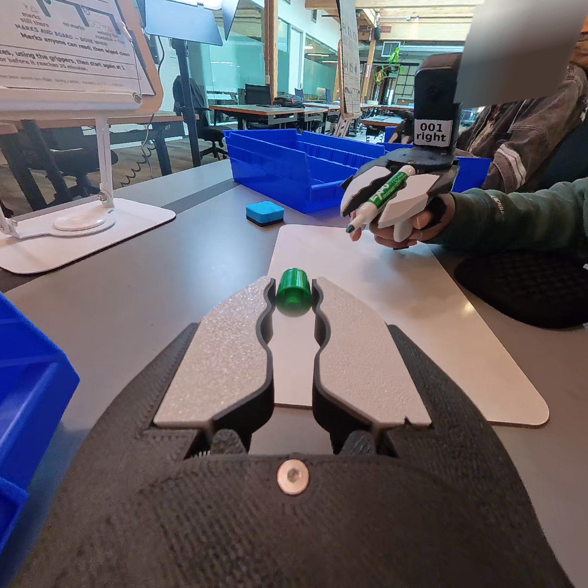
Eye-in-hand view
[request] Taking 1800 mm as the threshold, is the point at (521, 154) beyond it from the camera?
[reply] no
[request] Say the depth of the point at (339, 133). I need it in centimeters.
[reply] 111.9 cm or so.
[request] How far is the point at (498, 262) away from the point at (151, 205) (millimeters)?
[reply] Close to 555 mm.
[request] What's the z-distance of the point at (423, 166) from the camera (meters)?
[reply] Estimated at 0.277 m.
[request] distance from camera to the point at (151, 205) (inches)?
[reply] Close to 18.9 in.
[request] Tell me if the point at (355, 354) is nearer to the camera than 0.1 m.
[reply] yes
